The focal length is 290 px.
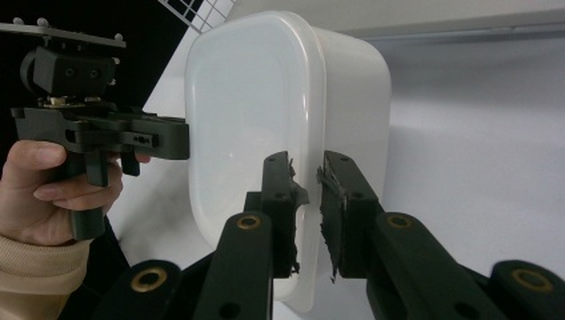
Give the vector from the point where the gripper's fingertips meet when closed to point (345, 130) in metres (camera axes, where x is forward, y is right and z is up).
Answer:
(0.018, 0.020, 0.020)

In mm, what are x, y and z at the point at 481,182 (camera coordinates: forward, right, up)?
(144, 100, -11)

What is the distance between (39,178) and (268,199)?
23.6 centimetres

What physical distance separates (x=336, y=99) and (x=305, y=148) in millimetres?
29

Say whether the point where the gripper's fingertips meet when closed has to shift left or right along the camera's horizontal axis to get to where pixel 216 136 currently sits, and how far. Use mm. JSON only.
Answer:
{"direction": "left", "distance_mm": 50}

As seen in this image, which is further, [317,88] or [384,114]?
[384,114]

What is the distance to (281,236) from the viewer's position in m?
0.08

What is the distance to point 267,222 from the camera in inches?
2.78

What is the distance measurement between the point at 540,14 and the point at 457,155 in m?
0.08

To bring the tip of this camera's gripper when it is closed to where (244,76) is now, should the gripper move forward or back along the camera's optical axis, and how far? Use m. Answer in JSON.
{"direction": "forward", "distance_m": 0.042}

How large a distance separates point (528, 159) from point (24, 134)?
1.031ft

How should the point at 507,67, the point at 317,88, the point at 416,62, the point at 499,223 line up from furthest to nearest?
the point at 416,62 → the point at 507,67 → the point at 499,223 → the point at 317,88

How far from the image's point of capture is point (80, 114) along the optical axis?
8.53 inches

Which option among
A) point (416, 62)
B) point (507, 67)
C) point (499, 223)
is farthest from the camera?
point (416, 62)

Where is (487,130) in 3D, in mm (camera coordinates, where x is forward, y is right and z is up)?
(152, 108, 16)

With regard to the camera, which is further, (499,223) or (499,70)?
(499,70)

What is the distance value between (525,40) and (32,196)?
1.163 feet

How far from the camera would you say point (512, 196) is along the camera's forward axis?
0.13 metres

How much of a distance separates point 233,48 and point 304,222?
0.350ft

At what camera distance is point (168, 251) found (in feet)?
0.98

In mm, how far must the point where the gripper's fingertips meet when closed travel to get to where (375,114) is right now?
65

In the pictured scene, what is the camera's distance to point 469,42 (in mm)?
176

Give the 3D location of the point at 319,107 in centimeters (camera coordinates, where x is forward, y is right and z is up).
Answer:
(10.3, 1.3, 1.9)

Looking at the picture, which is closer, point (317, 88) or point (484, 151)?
point (317, 88)

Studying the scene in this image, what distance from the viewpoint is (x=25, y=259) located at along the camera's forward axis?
257 mm

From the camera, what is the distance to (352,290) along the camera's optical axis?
16.5 centimetres

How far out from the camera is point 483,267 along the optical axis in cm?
13.1
